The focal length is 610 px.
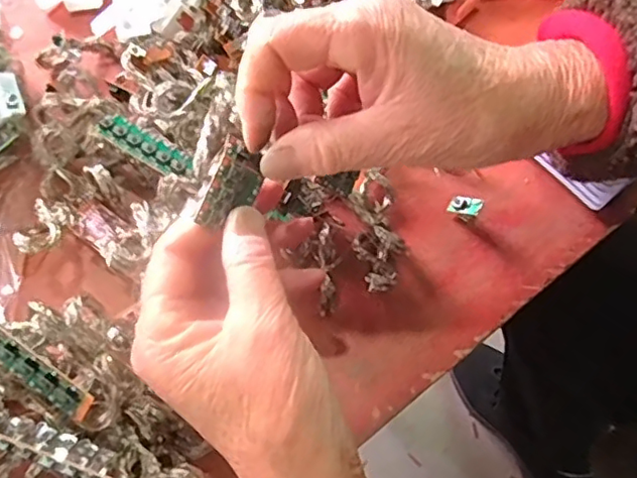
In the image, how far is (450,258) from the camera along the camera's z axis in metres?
0.344

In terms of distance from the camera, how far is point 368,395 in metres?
0.311

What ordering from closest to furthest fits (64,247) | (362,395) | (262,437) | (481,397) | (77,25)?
1. (262,437)
2. (362,395)
3. (64,247)
4. (77,25)
5. (481,397)

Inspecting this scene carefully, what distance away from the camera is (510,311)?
0.332 m

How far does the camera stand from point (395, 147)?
0.788ft

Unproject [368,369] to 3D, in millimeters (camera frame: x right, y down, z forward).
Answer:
(26, 67, 316)

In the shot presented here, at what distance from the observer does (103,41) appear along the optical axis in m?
0.390

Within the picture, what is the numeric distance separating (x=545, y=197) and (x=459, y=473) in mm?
553

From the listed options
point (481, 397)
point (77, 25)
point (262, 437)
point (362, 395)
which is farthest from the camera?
point (481, 397)

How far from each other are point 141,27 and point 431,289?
23.9 cm

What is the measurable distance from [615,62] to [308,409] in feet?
0.591

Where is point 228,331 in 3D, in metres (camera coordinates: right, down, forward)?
(-0.033, 0.034, 0.226)

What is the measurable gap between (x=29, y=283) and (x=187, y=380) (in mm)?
163

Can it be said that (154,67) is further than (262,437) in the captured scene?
Yes

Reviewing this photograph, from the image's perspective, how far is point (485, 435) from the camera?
0.817 metres

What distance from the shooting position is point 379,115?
23.9 cm

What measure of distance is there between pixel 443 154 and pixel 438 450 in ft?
2.164

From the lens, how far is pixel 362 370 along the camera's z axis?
31.6 cm

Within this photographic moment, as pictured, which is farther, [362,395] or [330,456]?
[362,395]

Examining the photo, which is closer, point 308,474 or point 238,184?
point 308,474

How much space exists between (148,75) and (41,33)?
9.9 centimetres

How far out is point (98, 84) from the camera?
379 mm

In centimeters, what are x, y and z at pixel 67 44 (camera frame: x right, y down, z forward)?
(-15.6, -12.0, 37.9)
